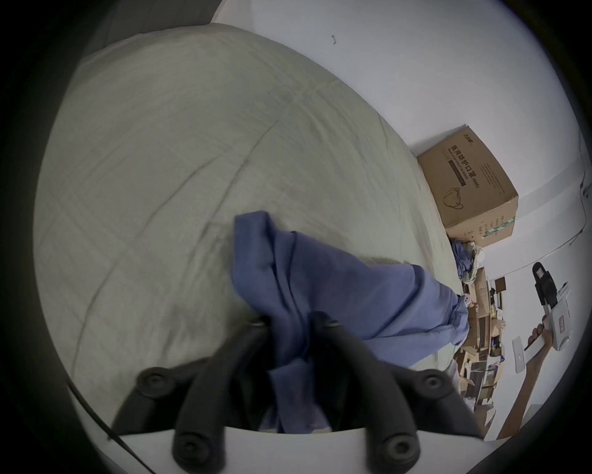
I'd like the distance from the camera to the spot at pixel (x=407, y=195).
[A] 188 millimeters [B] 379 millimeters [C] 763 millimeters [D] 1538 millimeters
B

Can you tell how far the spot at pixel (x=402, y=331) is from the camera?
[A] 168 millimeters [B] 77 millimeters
A

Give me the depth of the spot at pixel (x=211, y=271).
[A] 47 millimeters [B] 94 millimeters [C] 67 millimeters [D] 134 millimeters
B

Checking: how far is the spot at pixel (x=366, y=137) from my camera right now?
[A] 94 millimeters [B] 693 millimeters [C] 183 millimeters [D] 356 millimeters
D

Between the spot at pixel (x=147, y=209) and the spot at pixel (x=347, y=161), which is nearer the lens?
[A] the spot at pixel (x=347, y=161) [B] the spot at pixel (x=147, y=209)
B

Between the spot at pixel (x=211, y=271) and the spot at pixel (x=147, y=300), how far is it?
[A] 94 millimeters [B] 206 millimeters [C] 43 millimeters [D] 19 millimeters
C

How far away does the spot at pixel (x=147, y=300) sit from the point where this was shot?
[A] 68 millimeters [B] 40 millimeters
A

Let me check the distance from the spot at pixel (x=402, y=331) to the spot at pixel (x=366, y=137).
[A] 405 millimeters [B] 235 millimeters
A

